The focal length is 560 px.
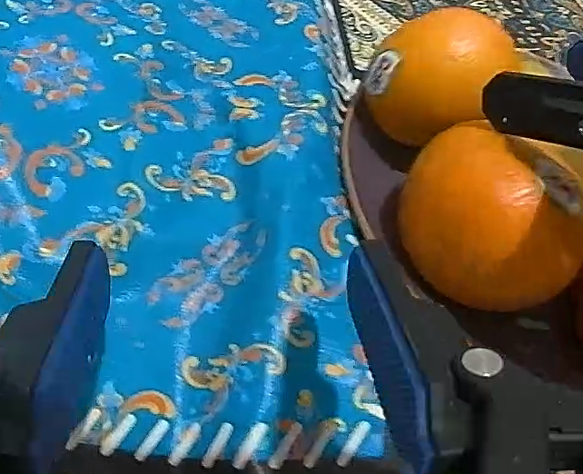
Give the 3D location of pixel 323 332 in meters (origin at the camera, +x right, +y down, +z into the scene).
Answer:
(0.010, 0.029, 0.165)

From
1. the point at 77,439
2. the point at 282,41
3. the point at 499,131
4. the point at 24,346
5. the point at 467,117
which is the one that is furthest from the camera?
the point at 282,41

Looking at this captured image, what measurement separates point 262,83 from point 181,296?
0.097 m

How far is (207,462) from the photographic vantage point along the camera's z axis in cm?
14.7

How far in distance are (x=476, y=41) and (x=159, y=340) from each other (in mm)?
149

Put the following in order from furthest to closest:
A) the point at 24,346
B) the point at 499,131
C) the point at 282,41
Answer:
the point at 282,41, the point at 499,131, the point at 24,346

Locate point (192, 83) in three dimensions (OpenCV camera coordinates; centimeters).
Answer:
(-3.9, -6.0, 21.1)

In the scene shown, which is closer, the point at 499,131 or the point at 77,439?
the point at 77,439

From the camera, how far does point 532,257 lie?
0.502 feet

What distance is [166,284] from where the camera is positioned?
16.9 centimetres

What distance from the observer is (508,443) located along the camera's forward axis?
0.068 metres

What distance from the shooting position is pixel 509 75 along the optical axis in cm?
15.2

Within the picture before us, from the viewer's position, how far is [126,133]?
0.602 feet

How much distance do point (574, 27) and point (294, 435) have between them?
0.324 meters

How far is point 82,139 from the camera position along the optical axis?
6.85 inches

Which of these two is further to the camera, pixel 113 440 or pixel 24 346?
pixel 113 440

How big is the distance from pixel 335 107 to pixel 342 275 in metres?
0.074

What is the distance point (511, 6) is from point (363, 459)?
1.036ft

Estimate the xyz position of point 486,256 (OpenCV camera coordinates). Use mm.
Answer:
(56, 7, 156)

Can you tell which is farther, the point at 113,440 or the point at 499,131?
the point at 499,131

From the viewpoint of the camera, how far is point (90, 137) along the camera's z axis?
17.6cm

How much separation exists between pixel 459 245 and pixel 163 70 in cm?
13.0

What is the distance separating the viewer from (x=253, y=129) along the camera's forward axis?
200 mm
